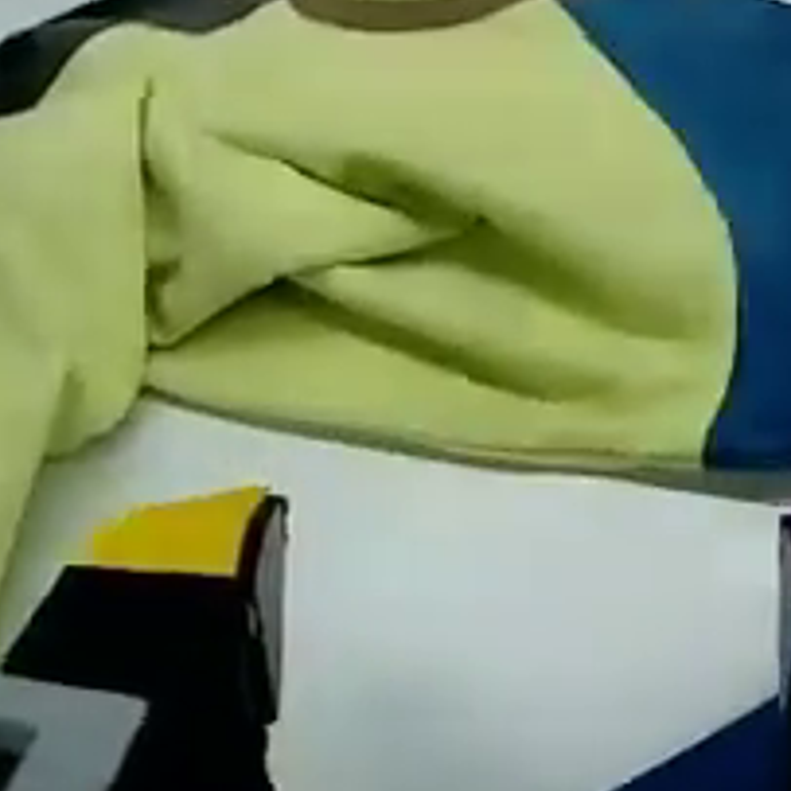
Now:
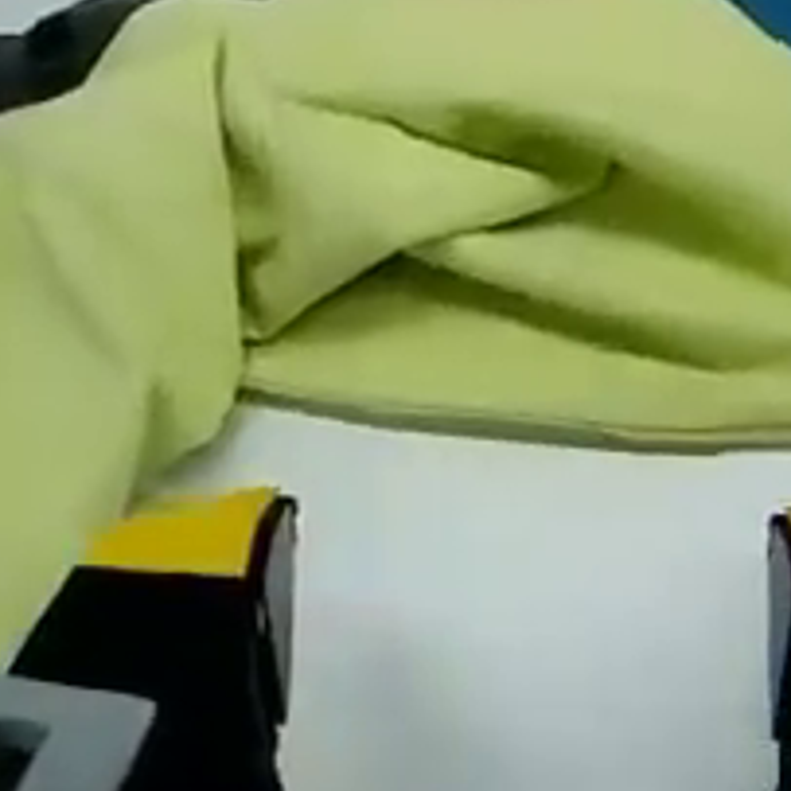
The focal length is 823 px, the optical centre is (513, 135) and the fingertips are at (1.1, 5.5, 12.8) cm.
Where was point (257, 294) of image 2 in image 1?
[162, 306]
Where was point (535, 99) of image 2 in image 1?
[421, 149]
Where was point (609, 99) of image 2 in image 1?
[487, 152]
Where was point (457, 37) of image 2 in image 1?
[365, 85]
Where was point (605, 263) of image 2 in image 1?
[461, 299]
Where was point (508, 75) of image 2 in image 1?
[402, 124]
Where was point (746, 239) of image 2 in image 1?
[587, 287]
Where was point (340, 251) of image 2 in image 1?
[234, 273]
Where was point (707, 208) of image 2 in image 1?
[556, 257]
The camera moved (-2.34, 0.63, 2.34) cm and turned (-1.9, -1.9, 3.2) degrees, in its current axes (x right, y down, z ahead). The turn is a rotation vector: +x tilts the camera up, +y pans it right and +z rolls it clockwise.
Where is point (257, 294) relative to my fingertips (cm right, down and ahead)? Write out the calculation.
Match in image 1: (162, 306)
Lens distortion: too large to triangulate
Depth by eye: about 17.7 cm
Right of the camera: about -5.8 cm
Down from the camera: about 3.6 cm
From the fingertips = (right, down, depth) - fingertips = (-5.8, 3.6, 17.7) - (1.1, 5.5, 12.8) = (-6.9, -1.9, 4.9) cm
Between the fingers? no
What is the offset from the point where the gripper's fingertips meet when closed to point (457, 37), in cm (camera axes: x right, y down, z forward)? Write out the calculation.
Match in image 1: (365, 85)
Lens distortion: small
Without the rotation = (365, 85) rotated by (1.9, 1.9, -3.2) degrees = (389, 65)
Disparity in x = 389 - 457 = -68 px
Pixels from centre = 389 - 513 = -124 px
Depth = (focal length * move right - pixels from centre * move ahead) / disparity = (823 * (-2.34) - (-124) * 2.34) / (-68) = (-1925.82 - (-290.16)) / (-68) = -1635.66 / (-68) = 24.1 cm
Right of the camera = (x - centre x) * depth / focal length = (457 - 513) * 24.1 / 823 = -1.6 cm
Down from the camera = (y - centre y) * depth / focal length = (37 - 135) * 24.1 / 823 = -2.9 cm
From the fingertips = (right, down, depth) - fingertips = (-1.6, -2.9, 24.1) - (1.1, 5.5, 12.8) = (-2.7, -8.4, 11.3) cm
Between the fingers? no
